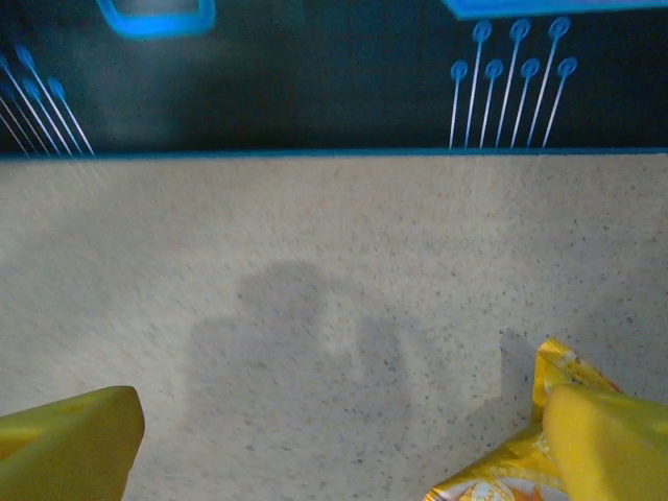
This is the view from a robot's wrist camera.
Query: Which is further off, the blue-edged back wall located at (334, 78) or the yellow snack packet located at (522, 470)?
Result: The blue-edged back wall, by depth.
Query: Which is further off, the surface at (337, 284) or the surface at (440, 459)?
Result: The surface at (337, 284), by depth.
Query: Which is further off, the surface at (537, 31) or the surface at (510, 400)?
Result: The surface at (537, 31), by depth.
